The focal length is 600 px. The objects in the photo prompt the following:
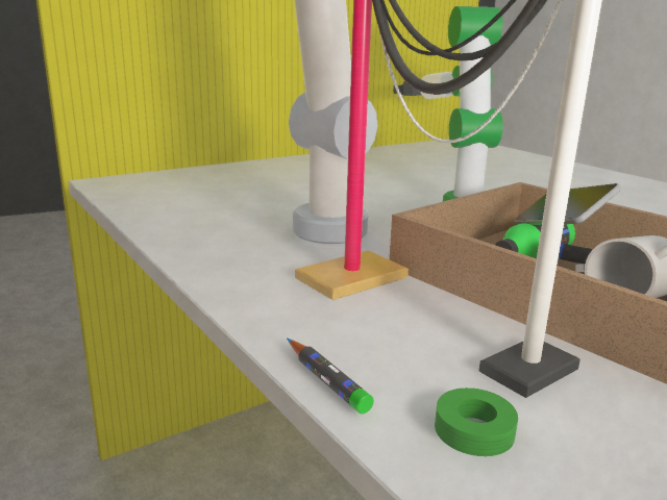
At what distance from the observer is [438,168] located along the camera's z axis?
4.574 feet

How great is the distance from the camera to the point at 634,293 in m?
0.572

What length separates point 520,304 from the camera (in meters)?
0.667

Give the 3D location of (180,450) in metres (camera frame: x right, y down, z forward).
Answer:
(-0.377, 0.496, 1.481)

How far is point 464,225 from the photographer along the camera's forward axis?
2.912 ft

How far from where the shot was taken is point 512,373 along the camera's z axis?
54.4 centimetres

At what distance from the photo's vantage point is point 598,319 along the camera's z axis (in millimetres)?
600

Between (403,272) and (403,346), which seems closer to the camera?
(403,346)

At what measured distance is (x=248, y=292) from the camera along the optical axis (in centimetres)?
72.8

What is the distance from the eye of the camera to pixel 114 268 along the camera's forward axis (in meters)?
1.311

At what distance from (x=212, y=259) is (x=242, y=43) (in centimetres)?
68.3

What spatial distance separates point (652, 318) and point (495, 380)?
158mm

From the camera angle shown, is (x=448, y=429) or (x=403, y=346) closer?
(x=448, y=429)

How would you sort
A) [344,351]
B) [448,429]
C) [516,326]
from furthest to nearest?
[516,326] > [344,351] > [448,429]

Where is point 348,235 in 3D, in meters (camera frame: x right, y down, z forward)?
(0.019, -0.018, 0.746)

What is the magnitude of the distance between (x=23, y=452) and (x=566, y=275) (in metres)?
1.384

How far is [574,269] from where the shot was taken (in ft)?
2.684

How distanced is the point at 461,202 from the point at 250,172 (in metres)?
0.582

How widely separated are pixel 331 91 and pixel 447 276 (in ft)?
1.000

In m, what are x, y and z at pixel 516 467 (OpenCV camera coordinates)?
(0.137, 0.163, 0.450)

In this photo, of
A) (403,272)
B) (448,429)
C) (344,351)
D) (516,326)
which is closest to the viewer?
(448,429)

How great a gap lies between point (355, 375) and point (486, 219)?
450 millimetres
